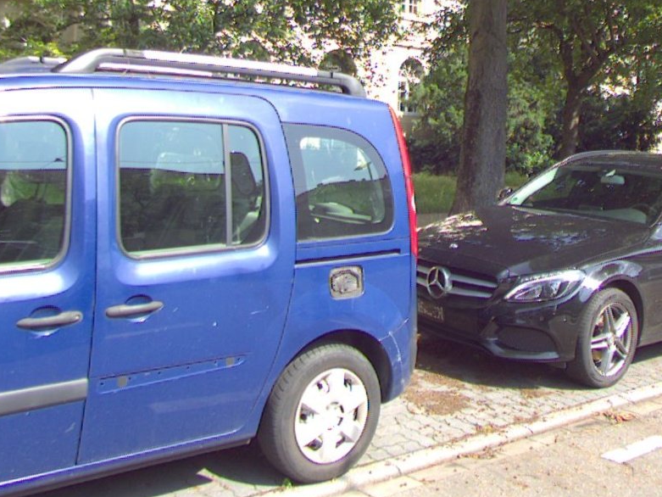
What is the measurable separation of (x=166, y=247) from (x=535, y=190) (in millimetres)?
3883

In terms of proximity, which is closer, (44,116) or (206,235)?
(44,116)

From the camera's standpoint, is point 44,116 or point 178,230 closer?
point 44,116

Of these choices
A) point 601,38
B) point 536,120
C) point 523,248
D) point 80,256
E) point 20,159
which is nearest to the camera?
point 20,159

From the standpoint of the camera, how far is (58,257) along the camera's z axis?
4.73 meters

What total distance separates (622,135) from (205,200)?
1212 inches

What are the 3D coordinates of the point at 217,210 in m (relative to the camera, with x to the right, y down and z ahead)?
(-0.57, -0.19, 4.24)

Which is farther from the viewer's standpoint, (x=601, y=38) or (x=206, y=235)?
(x=601, y=38)

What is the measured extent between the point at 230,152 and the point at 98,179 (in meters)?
0.62

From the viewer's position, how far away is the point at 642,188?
27.7 feet

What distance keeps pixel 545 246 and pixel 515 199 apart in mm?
1646

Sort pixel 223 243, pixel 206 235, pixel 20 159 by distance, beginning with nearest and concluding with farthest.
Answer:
pixel 20 159
pixel 223 243
pixel 206 235

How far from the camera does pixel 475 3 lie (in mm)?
10663

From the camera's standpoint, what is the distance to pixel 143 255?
4612 millimetres

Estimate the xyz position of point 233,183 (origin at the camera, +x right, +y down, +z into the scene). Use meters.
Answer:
(-0.41, -0.27, 3.53)

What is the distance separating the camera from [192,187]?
4568 millimetres

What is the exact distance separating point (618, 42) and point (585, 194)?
12.5 m

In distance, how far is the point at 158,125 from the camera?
11.2 ft

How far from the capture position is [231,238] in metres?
3.83

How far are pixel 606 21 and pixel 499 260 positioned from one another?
15.7 meters

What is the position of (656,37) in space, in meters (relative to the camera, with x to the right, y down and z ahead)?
(8.03, -5.00, 20.30)

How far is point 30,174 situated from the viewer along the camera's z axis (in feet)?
9.91

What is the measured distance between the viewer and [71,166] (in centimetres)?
305
